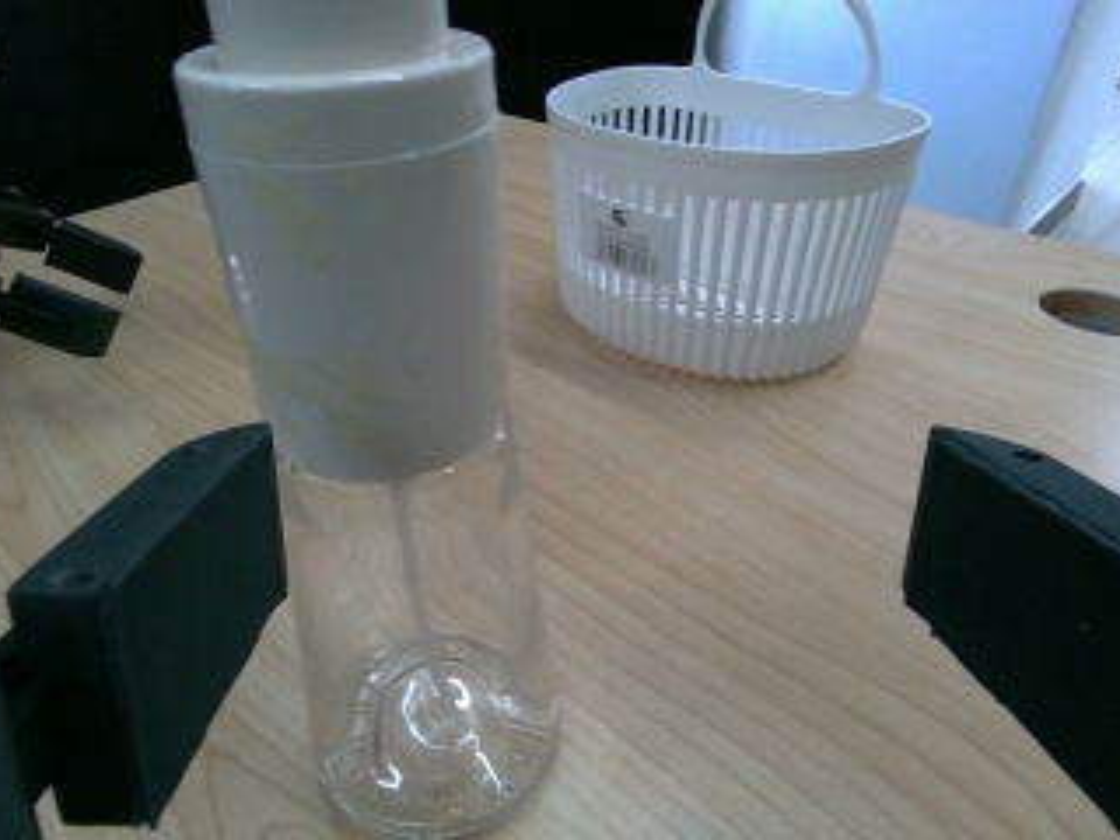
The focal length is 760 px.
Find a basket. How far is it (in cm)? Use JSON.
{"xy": [733, 180], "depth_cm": 27.4}
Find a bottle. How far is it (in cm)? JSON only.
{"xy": [334, 92], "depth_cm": 9.1}
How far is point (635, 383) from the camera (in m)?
0.33
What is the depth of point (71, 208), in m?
1.18
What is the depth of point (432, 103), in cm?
9.6
